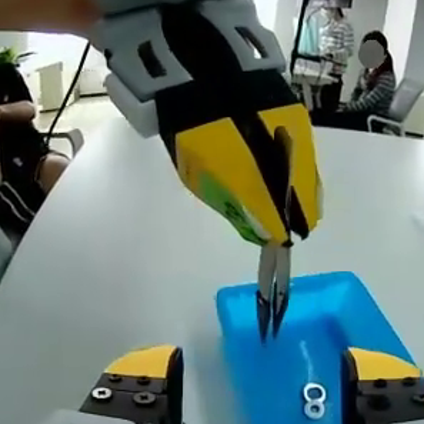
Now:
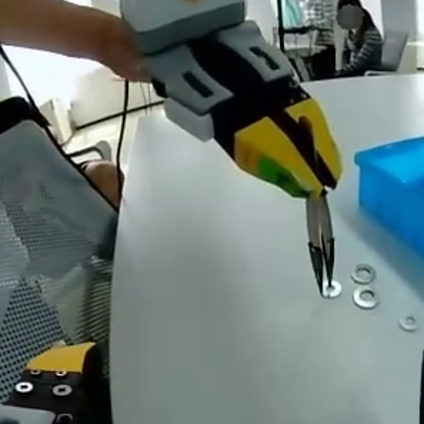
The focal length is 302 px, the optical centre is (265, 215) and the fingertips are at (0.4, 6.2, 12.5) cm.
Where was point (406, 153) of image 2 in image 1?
[314, 291]
